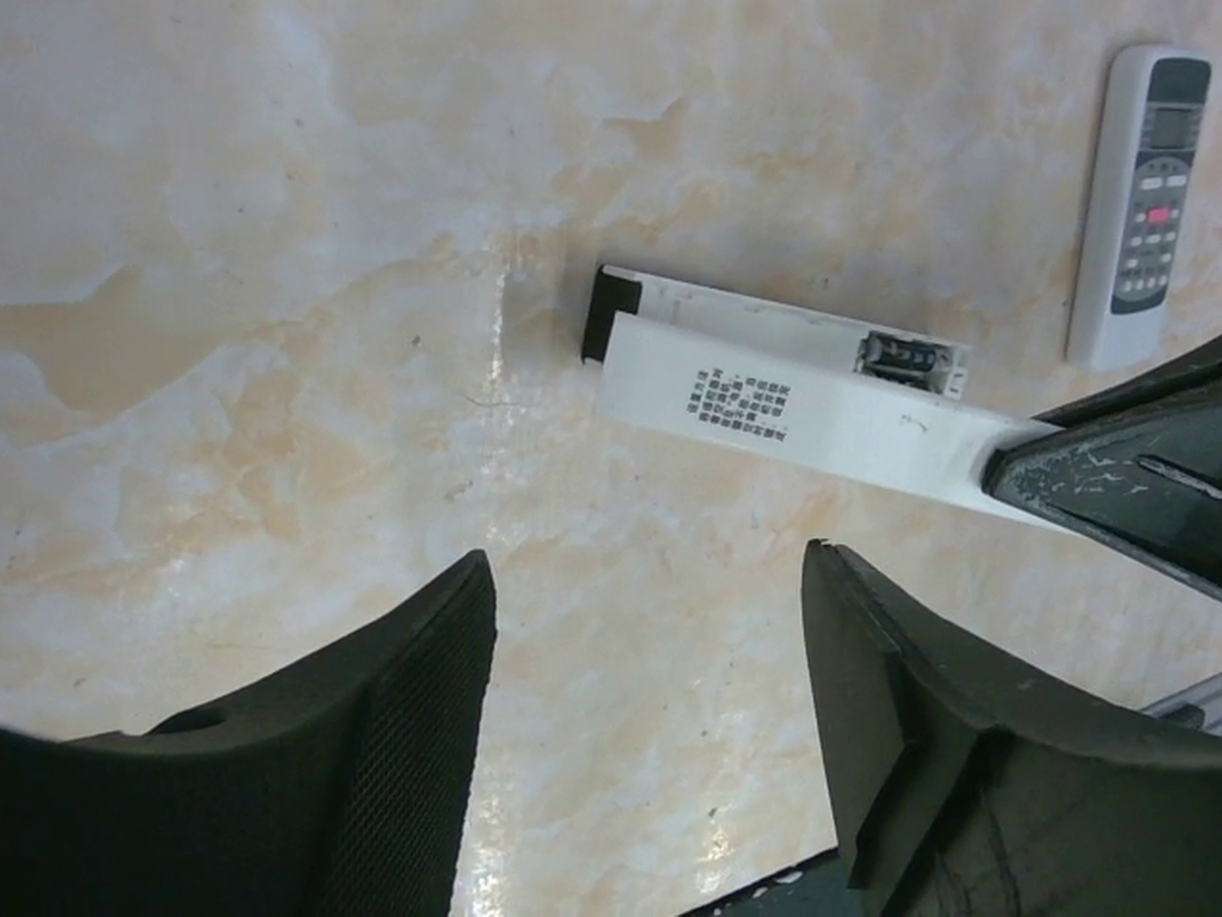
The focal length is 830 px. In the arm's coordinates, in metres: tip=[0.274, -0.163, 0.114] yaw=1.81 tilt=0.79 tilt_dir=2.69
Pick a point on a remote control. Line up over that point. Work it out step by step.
Remote control: at (1156, 96)
Spot straight below the gripper: (464, 438)
Offset right in the image ≈ 0.284 m
Offset up in the image ≈ 0.107 m
Image right, in the arm's axes = (cos(yaw), sin(yaw)) = (cos(1.81), sin(1.81)) = (-0.237, 0.972)
Image up, in the arm's axes = (-sin(yaw), cos(yaw)) = (-0.972, -0.237)
Move = offset right * image right + offset up * image up = 0.284 * (-0.237, 0.972) + 0.107 * (-0.972, -0.237) = (-0.171, 0.251) m
Target = tip + move = (0.274, -0.163) + (-0.171, 0.251) = (0.103, 0.088) m
Length of the move = sqrt((-0.171)^2 + 0.251^2) = 0.304 m
Lined up before moving (within 0.02 m)? 0.304 >= 0.02, so no
